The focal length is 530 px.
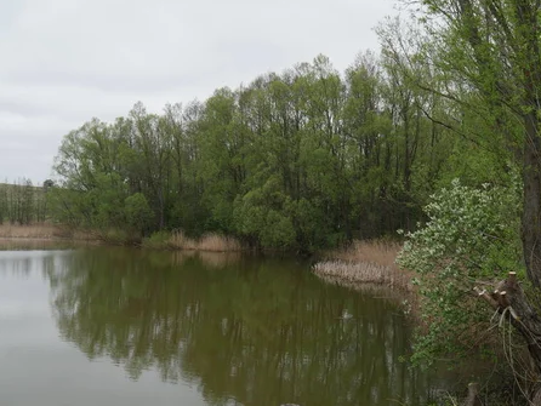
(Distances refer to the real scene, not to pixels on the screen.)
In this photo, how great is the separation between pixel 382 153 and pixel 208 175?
541 inches

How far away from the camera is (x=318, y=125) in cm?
3280

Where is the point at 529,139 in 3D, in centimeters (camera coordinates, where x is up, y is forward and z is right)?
(70, 586, 288)

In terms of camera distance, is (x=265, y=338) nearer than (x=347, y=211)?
Yes

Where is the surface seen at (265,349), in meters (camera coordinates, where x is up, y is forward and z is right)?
(-3.20, 11.51, -0.12)

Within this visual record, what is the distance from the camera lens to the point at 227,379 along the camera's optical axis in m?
9.31

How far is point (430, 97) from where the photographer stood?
26.3 meters

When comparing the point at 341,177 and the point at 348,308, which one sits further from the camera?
the point at 341,177

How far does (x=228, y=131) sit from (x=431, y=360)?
1237 inches

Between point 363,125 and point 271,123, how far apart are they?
7.97m

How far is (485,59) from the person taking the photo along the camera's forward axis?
241 inches

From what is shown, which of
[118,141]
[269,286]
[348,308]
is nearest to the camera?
[348,308]

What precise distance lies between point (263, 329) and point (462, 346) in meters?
6.71

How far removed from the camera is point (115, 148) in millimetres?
46952

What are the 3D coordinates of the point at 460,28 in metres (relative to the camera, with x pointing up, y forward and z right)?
(2.04, 6.22, 2.22)

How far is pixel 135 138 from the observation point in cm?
4570

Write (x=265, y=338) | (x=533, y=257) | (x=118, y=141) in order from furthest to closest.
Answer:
(x=118, y=141), (x=265, y=338), (x=533, y=257)

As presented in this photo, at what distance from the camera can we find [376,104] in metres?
30.7

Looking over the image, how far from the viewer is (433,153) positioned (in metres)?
27.7

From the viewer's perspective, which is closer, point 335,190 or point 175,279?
point 175,279

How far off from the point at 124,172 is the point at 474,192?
131 feet

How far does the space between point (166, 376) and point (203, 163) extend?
30.9m

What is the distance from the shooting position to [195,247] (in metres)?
37.9
